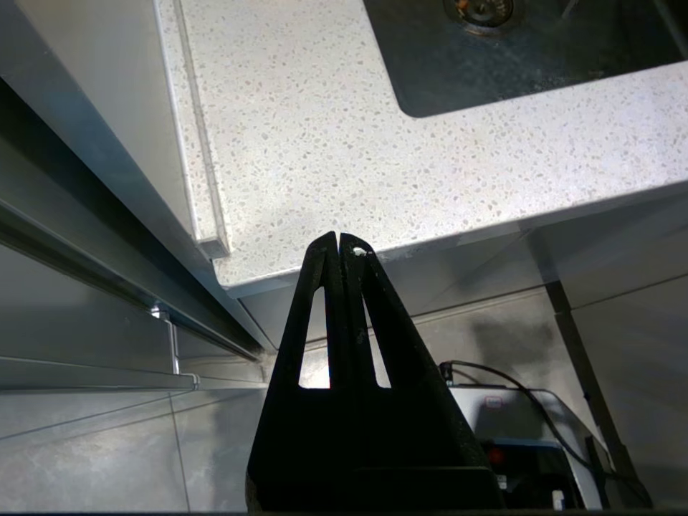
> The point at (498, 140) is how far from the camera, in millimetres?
About 378 mm
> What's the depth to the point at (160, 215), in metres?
About 0.237 m
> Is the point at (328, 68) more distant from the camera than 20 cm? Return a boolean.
True
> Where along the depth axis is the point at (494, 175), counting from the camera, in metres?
About 0.370 m
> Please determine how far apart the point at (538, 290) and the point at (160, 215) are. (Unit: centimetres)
About 122.4 cm
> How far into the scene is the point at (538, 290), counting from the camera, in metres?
About 1.289 m
